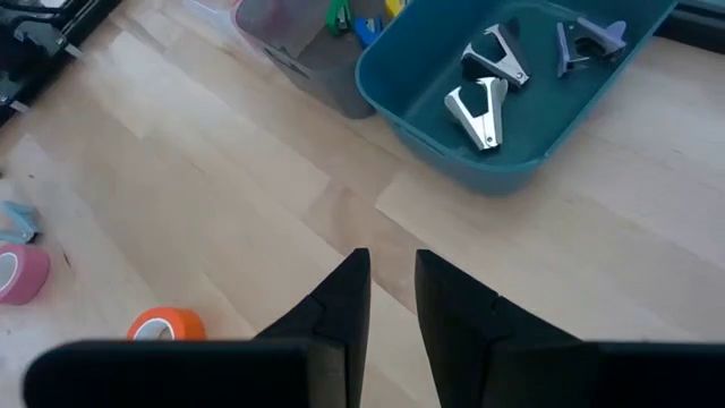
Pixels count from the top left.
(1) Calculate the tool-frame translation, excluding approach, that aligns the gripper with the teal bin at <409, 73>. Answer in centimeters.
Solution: Right: 2.9 cm and up: 4.9 cm.
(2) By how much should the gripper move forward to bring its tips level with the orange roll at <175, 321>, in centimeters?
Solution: Approximately 15.2 cm.
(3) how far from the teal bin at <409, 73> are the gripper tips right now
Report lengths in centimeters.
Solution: Approximately 23.3 cm.
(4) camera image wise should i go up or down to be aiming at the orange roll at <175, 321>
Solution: Down.
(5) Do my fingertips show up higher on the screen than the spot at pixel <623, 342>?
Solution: Yes.
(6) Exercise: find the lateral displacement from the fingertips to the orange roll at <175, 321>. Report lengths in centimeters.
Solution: Left: 16.3 cm.
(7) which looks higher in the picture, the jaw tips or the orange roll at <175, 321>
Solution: The jaw tips.
